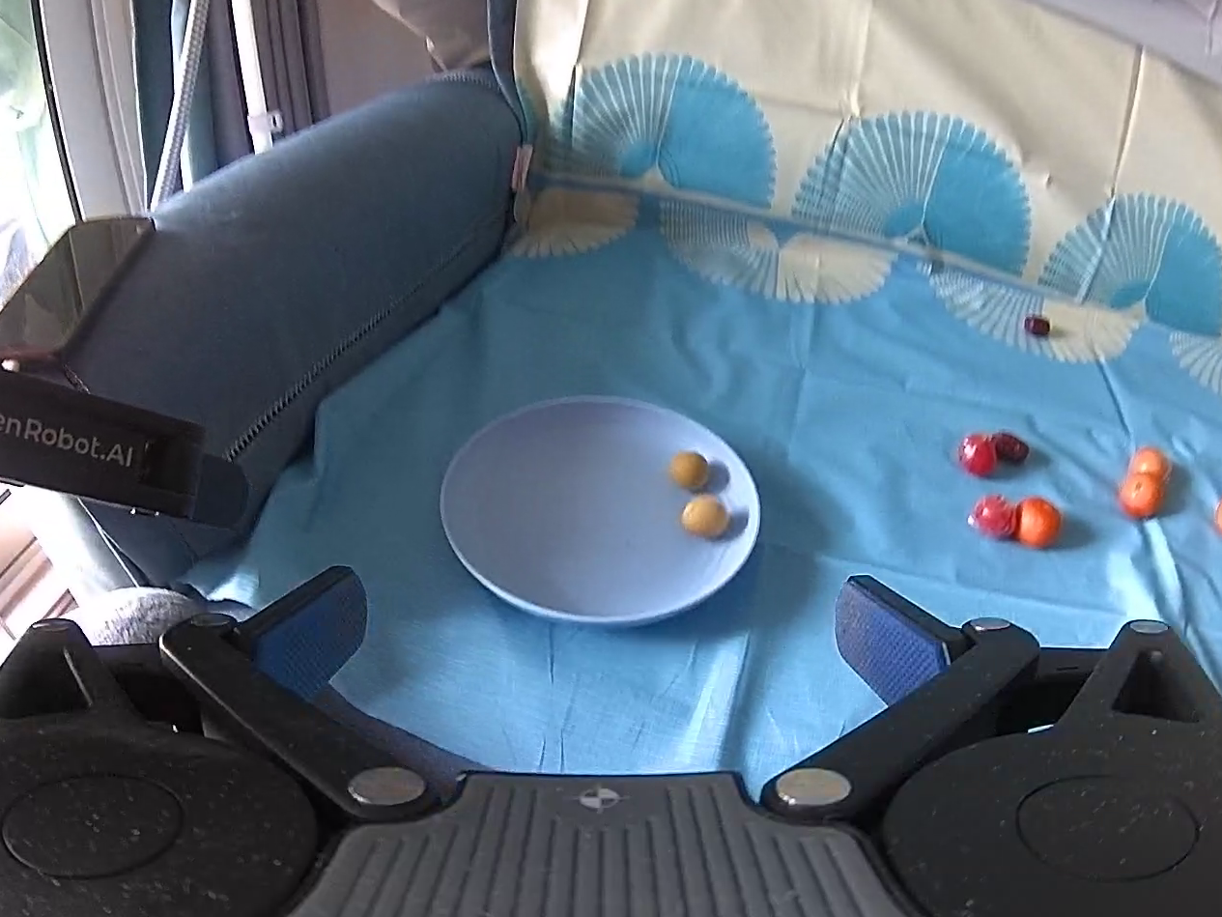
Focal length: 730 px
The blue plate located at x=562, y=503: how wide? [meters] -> It measures about 0.194 meters.
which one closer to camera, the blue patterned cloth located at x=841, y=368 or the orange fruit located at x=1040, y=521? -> That's the orange fruit.
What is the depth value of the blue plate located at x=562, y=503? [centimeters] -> Close to 46.1 centimeters.
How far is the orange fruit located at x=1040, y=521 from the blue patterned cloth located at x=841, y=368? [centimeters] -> About 22.9 centimeters apart.
